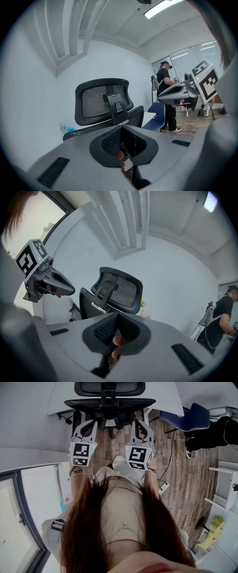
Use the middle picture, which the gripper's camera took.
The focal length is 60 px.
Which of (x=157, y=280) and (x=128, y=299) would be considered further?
(x=157, y=280)

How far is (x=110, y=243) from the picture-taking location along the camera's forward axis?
779mm

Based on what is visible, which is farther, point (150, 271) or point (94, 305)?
point (150, 271)

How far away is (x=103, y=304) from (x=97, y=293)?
0.054 meters

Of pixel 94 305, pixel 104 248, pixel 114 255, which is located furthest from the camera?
pixel 114 255

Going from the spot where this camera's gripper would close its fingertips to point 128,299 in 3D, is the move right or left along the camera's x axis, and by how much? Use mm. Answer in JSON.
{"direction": "right", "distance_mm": 50}

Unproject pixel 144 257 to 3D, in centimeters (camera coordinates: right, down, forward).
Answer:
(43.9, -48.2, 87.9)

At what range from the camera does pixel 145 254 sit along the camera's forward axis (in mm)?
880

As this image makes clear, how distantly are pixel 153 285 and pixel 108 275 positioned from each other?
30.96 inches

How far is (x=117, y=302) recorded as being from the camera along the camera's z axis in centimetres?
26.5

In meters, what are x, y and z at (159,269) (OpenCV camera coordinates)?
(0.658, -0.251, 0.795)

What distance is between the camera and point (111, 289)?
8.96 inches

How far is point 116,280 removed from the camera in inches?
10.45

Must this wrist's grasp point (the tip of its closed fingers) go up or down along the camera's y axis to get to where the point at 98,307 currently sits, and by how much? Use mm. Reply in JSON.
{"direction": "down", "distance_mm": 43}

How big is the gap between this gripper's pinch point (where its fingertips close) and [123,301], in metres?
0.164

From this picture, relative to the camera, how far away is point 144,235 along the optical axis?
57.6 cm

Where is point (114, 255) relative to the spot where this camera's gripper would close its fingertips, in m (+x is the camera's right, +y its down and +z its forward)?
(-0.102, -0.612, 0.888)

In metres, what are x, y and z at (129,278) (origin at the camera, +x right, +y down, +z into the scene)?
(0.043, -0.028, 0.244)

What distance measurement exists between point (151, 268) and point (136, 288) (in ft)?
2.580

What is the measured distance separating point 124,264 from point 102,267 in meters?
0.748

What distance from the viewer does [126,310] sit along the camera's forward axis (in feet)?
0.807

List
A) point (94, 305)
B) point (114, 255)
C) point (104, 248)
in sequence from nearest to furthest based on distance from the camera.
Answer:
point (94, 305) < point (104, 248) < point (114, 255)

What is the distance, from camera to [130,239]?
0.770 meters

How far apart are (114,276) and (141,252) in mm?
940

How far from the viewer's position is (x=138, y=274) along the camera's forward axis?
890mm

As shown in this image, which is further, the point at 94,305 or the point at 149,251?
the point at 149,251

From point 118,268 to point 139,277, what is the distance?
0.409 metres
